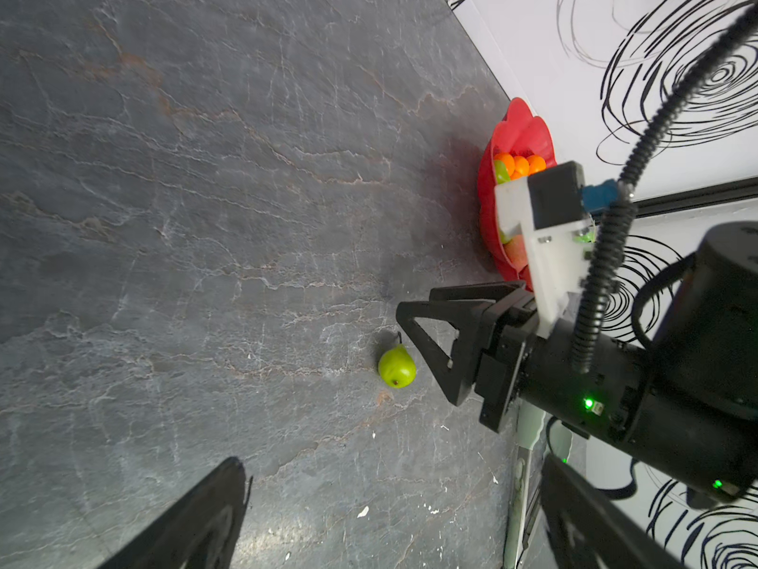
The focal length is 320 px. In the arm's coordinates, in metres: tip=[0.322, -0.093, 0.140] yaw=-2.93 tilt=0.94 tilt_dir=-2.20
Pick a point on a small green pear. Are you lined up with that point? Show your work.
Small green pear: pixel (396, 368)
Going straight down, the gripper lands at: (228, 400)
Error right in the image ~ 0.122 m
Error up in the image ~ 0.007 m
Image right, in the arm's axes = (cos(yaw), sin(yaw)) = (cos(-2.93), sin(-2.93)) = (-0.978, -0.210)
Image up, in the arm's axes = (-sin(yaw), cos(yaw)) = (0.210, -0.978)
Move = error right * image right + error up * image up = 0.122 * (-0.978, -0.210) + 0.007 * (0.210, -0.978) = (-0.118, -0.032) m
New position = tip + move = (0.322, -0.093) + (-0.118, -0.032) = (0.204, -0.125) m
Length of the move = sqrt((-0.118)**2 + (-0.032)**2) = 0.122 m
Lined up (within 0.02 m)? 0.122 >= 0.02, so no
